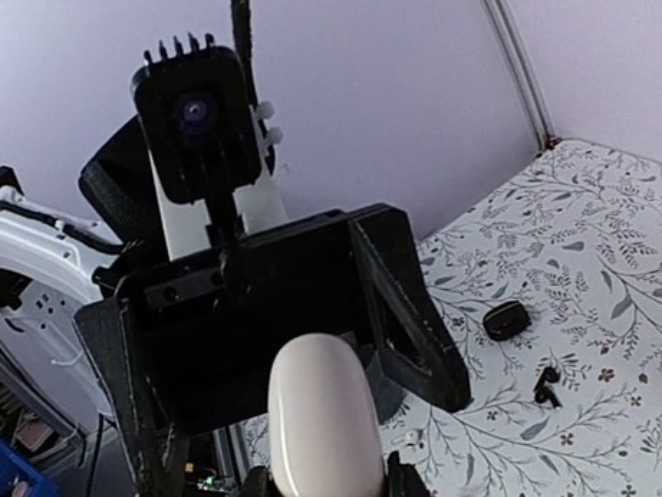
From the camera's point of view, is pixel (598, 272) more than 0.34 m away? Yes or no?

yes

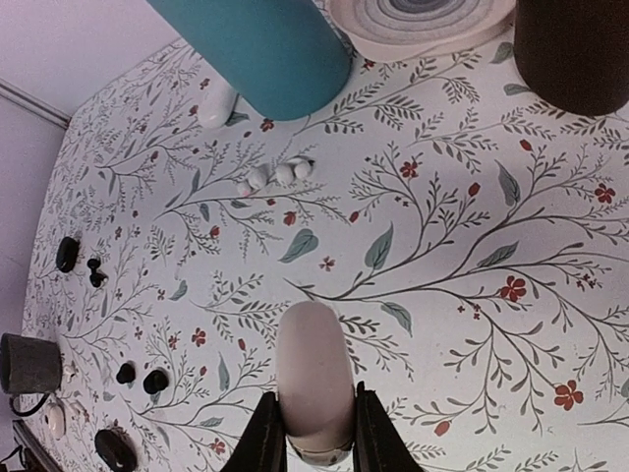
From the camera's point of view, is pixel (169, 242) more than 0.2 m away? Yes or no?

yes

